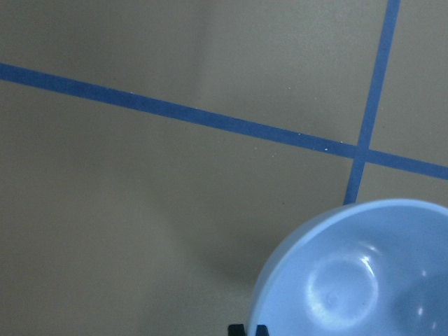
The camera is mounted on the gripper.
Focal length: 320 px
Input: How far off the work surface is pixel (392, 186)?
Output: Its height is 0.0 centimetres.
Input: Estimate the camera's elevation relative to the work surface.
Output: The camera is at 22.3 centimetres.
